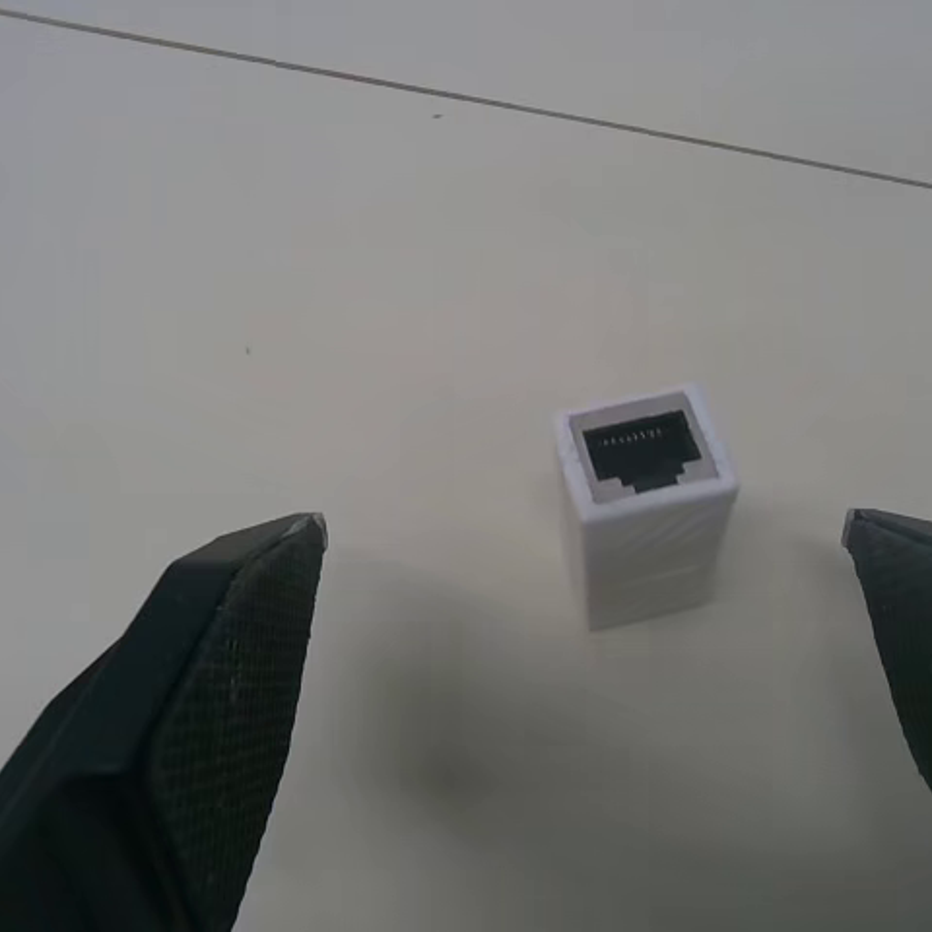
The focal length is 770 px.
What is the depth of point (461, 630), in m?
0.119
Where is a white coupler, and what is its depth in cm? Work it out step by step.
Position in the image: (645, 498)
Endpoints: (571, 521), (737, 491)
Apparent size = sqrt((737 - 571)^2 + (521 - 491)^2) = 169 px
Actual size: about 2.2 cm
Depth = focal length * actual size / apparent size = 770 * 2.2 / 169 = 10.0 cm
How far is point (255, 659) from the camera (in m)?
0.075
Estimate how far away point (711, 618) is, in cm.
12.0
